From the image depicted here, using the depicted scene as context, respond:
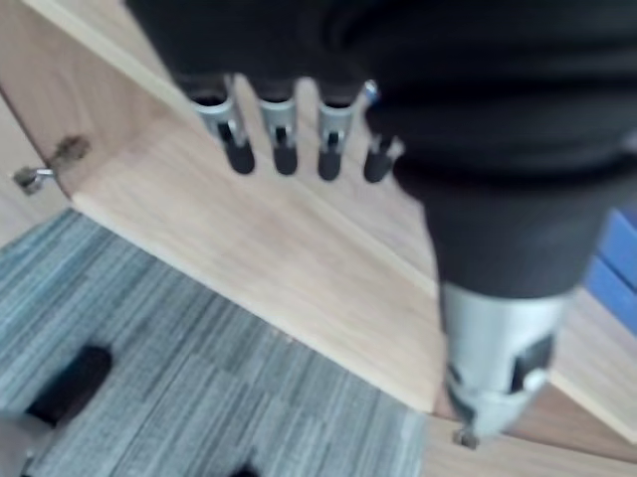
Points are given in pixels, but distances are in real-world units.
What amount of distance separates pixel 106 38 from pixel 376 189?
0.671ft

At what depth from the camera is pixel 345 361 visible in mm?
660

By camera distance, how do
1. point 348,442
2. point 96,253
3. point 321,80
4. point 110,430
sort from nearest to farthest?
1. point 321,80
2. point 110,430
3. point 96,253
4. point 348,442

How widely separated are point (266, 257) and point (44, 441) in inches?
17.04

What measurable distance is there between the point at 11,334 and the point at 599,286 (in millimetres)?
808

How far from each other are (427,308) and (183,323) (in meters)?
0.55

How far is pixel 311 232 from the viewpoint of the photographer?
0.66 m

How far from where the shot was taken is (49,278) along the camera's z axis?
49.9 centimetres

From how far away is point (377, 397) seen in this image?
71.1 cm

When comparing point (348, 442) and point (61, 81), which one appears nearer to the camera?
point (61, 81)

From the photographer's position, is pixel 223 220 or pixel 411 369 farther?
pixel 411 369

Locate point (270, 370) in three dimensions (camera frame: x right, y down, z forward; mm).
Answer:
(-116, 256, 618)

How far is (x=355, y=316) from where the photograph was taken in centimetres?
65.5

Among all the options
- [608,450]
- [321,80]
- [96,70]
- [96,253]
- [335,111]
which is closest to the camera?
[321,80]

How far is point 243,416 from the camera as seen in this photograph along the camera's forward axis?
57.4 cm

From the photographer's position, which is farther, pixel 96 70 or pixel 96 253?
pixel 96 253

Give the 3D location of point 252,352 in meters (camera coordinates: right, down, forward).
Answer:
(-0.152, 0.217, 0.612)

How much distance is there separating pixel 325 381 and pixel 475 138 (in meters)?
0.70

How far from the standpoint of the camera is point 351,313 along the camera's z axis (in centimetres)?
65.4

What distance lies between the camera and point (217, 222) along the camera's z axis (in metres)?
0.58

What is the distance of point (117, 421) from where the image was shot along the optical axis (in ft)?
1.60

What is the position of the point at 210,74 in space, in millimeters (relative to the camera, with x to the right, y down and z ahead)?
(-25, -37, 66)

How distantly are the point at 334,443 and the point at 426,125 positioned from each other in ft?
2.43
